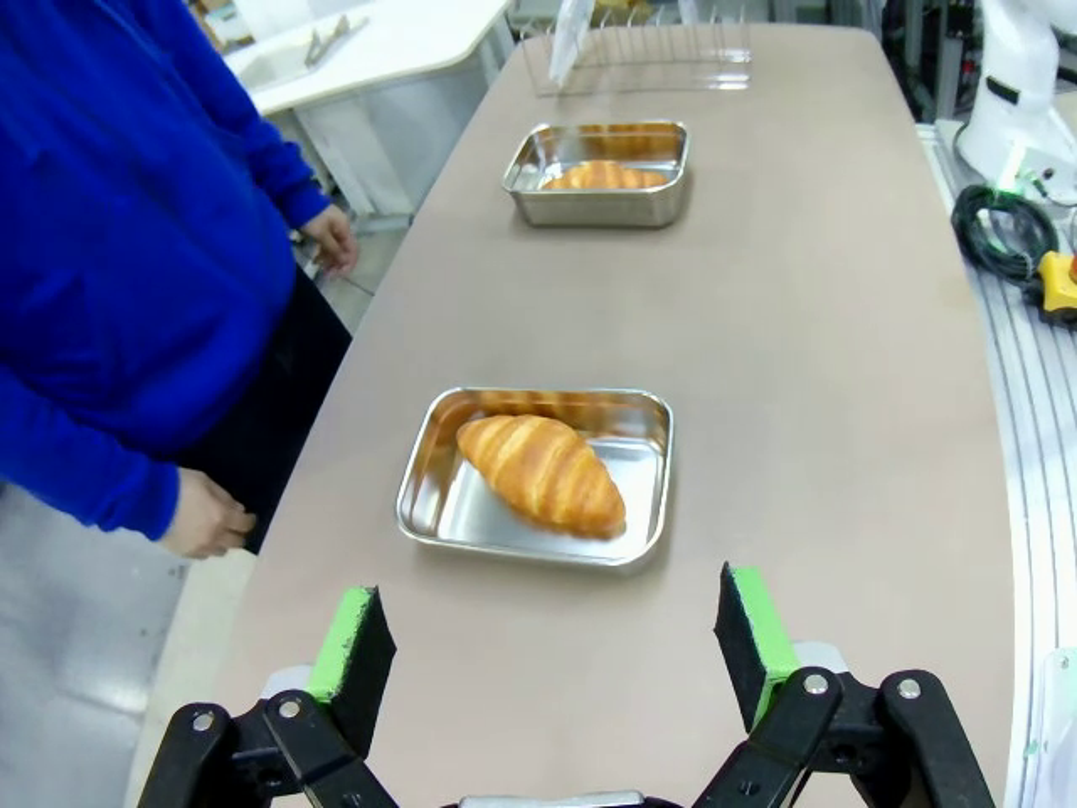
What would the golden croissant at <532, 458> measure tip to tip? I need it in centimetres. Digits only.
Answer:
12.2
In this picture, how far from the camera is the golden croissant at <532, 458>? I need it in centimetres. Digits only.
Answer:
42.3
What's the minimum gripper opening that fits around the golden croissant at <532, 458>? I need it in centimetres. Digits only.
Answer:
6.8
